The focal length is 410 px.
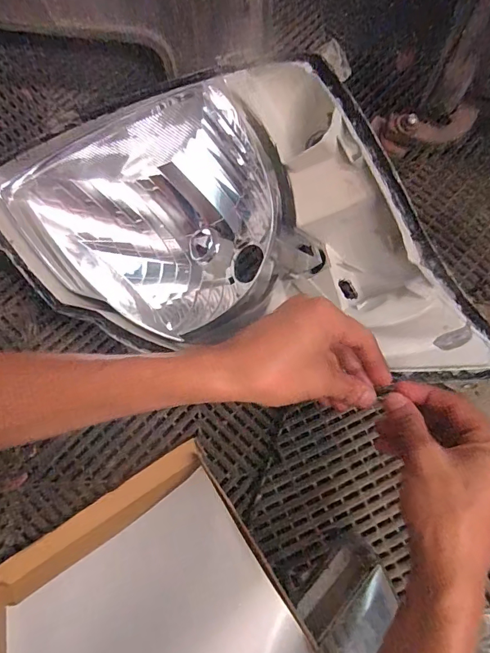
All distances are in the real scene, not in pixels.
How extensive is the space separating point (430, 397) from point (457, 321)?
105mm

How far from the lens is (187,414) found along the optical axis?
18.38 inches

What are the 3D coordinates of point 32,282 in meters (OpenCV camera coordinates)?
(-0.211, -0.044, 0.409)

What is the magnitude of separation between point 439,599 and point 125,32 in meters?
0.596

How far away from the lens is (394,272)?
0.367 meters

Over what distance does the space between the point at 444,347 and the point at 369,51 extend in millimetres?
470

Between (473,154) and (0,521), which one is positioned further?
(473,154)

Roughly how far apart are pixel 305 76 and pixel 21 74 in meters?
0.418

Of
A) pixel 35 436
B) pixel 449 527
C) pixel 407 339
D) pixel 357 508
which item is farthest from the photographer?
pixel 357 508

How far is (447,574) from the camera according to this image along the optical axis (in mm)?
227

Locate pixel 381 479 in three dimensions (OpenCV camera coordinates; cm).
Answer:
(14.8, 16.7, 44.0)

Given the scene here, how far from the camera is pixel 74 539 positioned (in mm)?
411

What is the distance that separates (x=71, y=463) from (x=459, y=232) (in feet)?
1.803

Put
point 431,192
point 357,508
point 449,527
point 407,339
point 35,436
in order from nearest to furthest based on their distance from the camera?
point 449,527 < point 35,436 < point 407,339 < point 357,508 < point 431,192

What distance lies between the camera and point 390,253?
36.6 cm

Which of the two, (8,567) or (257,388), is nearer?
(257,388)

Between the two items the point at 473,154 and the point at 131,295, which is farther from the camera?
the point at 473,154

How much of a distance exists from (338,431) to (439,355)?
13.5 cm

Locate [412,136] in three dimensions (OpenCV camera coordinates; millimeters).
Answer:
(183, -208, 451)

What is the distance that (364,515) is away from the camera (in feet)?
1.407

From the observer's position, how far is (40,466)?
447 millimetres

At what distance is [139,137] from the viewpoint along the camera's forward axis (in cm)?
39.5

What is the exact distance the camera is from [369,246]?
1.228ft
